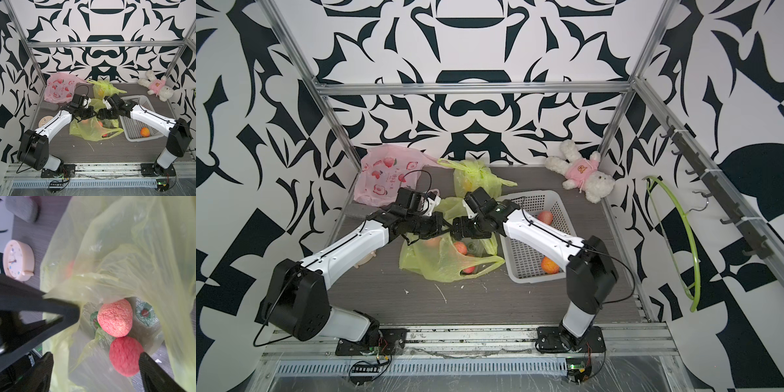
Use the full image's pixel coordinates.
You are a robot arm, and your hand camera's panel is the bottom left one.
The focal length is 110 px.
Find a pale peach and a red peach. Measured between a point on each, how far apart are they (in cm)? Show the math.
Pale peach: pixel (115, 318), depth: about 17.2 cm
Red peach: pixel (125, 355), depth: about 16.8 cm
Gap in the image plane: about 5.4 cm
Depth gap = 17.2 - 16.8 = 0.4 cm
Total distance = sqrt(gap in the image plane^2 + depth gap^2) = sqrt(5.4^2 + 0.4^2) = 5.4 cm
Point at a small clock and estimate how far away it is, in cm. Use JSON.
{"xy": [18, 260], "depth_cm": 34.9}
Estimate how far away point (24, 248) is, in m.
0.350
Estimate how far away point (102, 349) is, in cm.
25.7
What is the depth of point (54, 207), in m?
0.309
